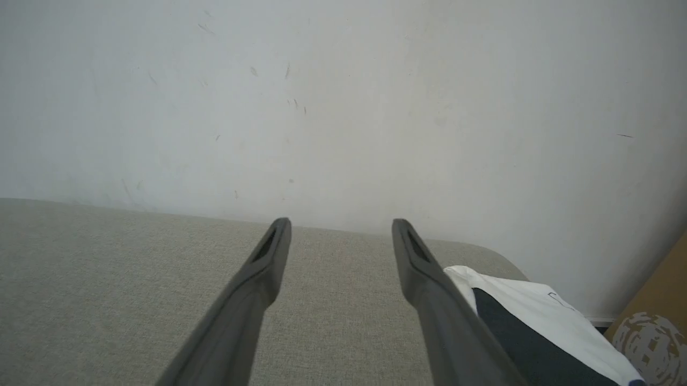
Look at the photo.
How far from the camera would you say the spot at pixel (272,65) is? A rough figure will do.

The camera is 48 centimetres from the spot at pixel (272,65).

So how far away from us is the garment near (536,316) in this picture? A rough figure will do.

30 centimetres, roughly.

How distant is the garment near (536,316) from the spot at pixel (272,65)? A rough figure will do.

Approximately 55 centimetres.

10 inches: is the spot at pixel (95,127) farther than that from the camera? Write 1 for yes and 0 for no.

1

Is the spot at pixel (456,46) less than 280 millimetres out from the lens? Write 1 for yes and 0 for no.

0

